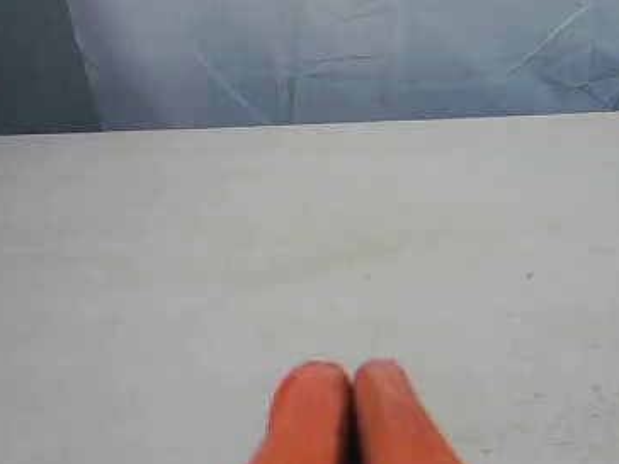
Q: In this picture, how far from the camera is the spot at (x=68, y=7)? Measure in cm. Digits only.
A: 72.7
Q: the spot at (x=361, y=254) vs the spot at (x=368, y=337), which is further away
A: spot at (x=361, y=254)
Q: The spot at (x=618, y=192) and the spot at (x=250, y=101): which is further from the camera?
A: spot at (x=250, y=101)
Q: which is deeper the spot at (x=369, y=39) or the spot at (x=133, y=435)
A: spot at (x=369, y=39)
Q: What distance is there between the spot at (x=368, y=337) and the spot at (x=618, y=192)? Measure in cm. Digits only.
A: 22.0
